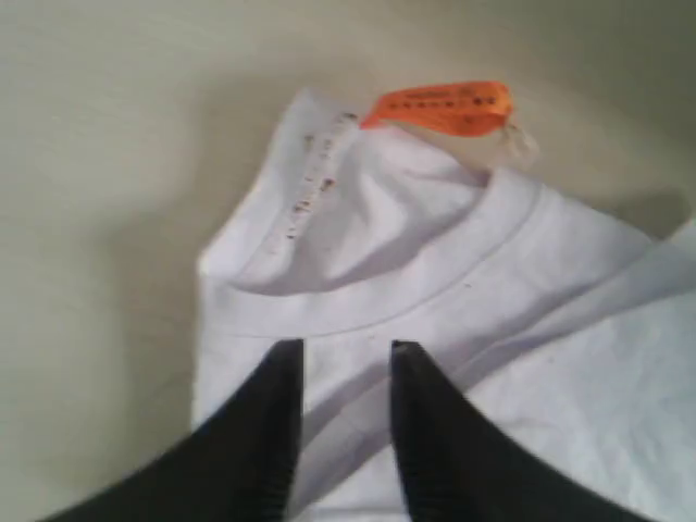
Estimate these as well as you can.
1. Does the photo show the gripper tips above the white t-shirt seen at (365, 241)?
No.
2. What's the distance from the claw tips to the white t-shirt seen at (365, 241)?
0.097 metres.
